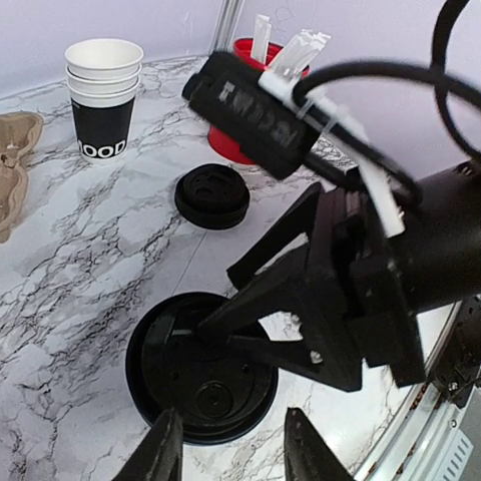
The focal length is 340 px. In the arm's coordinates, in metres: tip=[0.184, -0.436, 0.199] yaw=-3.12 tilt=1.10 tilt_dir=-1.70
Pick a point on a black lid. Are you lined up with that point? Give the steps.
Black lid: at (210, 194)
Going straight down, the gripper lands at: (192, 440)
Gap right in the image ≈ 0.024 m
Gap up in the image ≈ 0.264 m
Image right, in the arm's axes = (cos(yaw), sin(yaw)) = (cos(-3.12), sin(-3.12)) = (-1.000, -0.022)
Image up, in the arm's axes = (-sin(yaw), cos(yaw)) = (0.022, -1.000)
Move = gap right × image right + gap up × image up = 0.024 × (-1.000, -0.022) + 0.264 × (0.022, -1.000) = (-0.018, -0.265) m
Goal = tip + move = (0.184, -0.436) + (-0.018, -0.265) = (0.166, -0.701) m
Distance to move = √((-0.018)² + (-0.265)²) = 0.266 m
Lined up (within 0.02 m)? 0.266 ≥ 0.02, so no
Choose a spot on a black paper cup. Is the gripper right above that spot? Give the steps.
Black paper cup: at (101, 115)
Going straight down, the gripper lands at: (192, 440)
Gap right in the image ≈ -0.116 m
Gap up in the image ≈ 0.311 m
Image right, in the arm's axes = (cos(yaw), sin(yaw)) = (cos(-3.12), sin(-3.12)) = (-1.000, -0.022)
Image up, in the arm's axes = (-sin(yaw), cos(yaw)) = (0.022, -1.000)
Move = gap right × image right + gap up × image up = -0.116 × (-1.000, -0.022) + 0.311 × (0.022, -1.000) = (0.123, -0.308) m
Goal = tip + move = (0.184, -0.436) + (0.123, -0.308) = (0.307, -0.744) m
Distance to move = √(0.123² + (-0.308)²) = 0.332 m
Lined up (within 0.02 m)? 0.332 ≥ 0.02, so no
